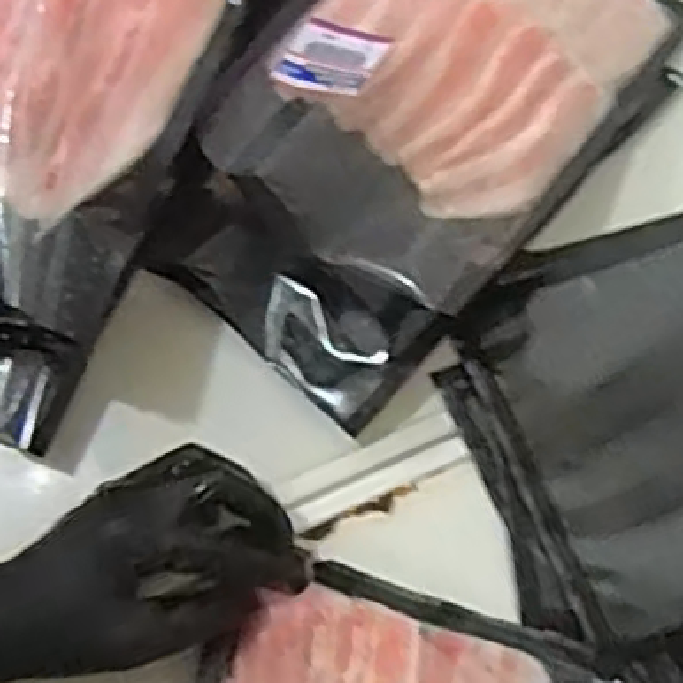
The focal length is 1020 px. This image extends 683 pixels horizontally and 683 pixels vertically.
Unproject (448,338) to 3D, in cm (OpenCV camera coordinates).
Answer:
(5.7, -0.3, 57.4)

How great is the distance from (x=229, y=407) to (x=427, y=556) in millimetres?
127

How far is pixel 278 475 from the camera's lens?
0.552 meters

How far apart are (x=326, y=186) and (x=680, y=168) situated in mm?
230

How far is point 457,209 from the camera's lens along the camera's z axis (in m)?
0.555

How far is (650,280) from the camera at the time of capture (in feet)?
1.949

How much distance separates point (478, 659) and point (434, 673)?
2.4 cm

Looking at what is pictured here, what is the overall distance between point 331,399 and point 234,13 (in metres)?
0.215

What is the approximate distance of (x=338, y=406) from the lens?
0.561 meters

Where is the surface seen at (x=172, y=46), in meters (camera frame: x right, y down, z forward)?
(-0.087, -0.152, 0.507)

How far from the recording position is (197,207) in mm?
520

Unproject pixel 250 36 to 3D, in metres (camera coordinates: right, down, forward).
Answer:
(-0.049, -0.165, 0.536)

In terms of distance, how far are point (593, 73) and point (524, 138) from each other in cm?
6.2

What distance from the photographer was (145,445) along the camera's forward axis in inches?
21.60

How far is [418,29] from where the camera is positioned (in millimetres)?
562

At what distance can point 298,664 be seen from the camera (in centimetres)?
50.5

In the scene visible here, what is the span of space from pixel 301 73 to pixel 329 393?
17.4 centimetres

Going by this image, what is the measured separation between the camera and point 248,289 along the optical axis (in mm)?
552
